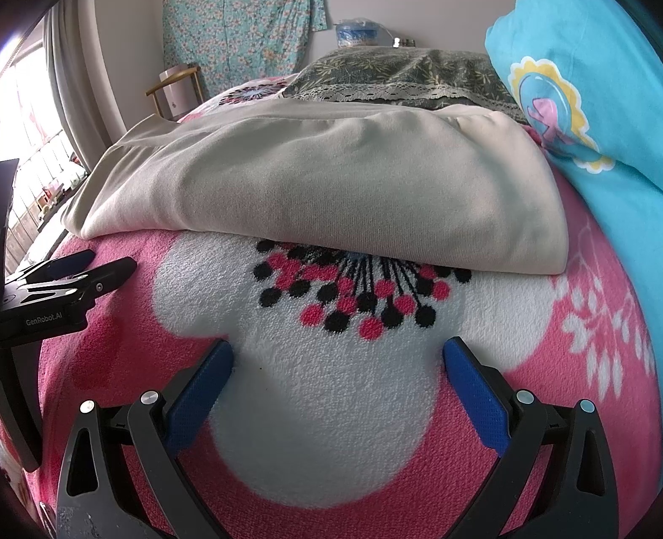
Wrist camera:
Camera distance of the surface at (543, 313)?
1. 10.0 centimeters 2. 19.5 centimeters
1.

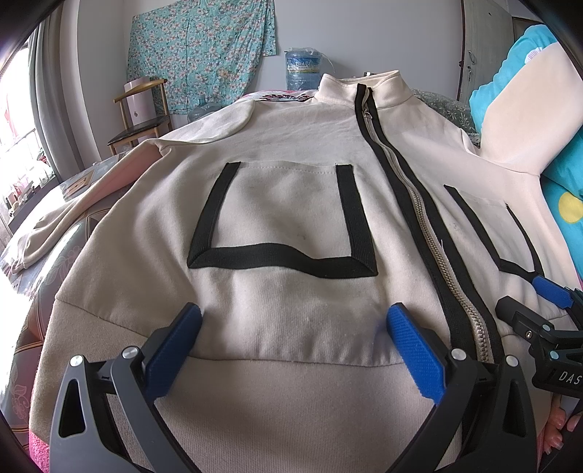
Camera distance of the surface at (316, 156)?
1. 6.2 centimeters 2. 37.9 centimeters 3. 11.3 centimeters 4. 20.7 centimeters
4.

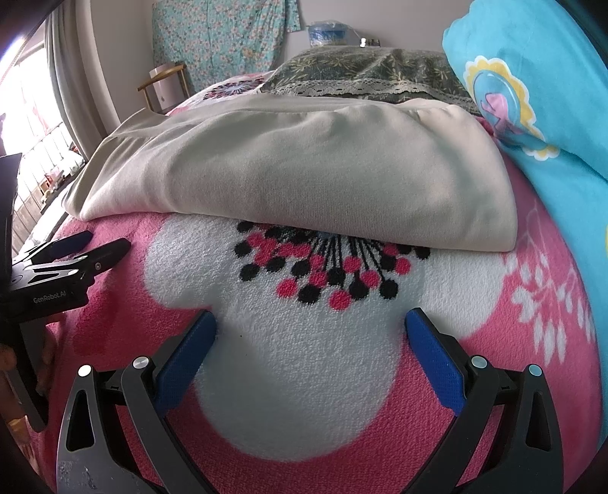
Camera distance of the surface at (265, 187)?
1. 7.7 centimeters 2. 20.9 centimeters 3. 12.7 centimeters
3.

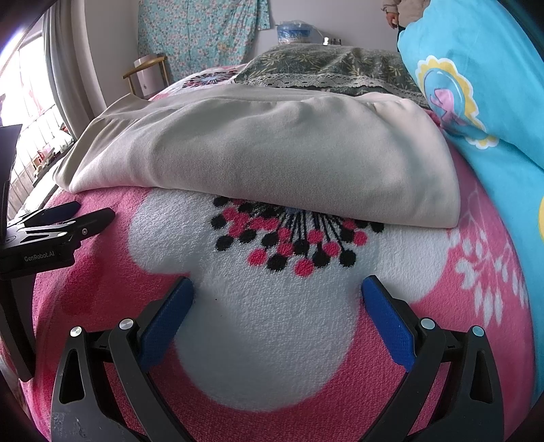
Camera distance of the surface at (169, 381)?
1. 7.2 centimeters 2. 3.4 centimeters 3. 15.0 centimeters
1.

